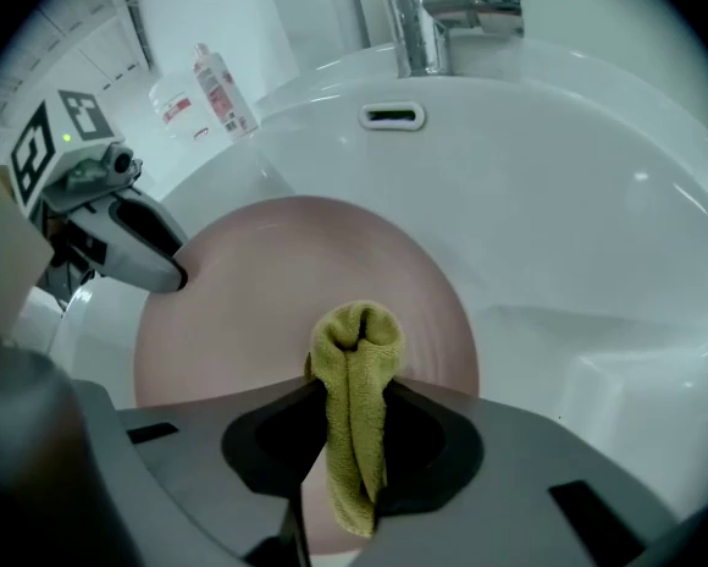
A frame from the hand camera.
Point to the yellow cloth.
[357, 340]
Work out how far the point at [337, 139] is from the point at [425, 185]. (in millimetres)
93
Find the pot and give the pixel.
Pot not found.
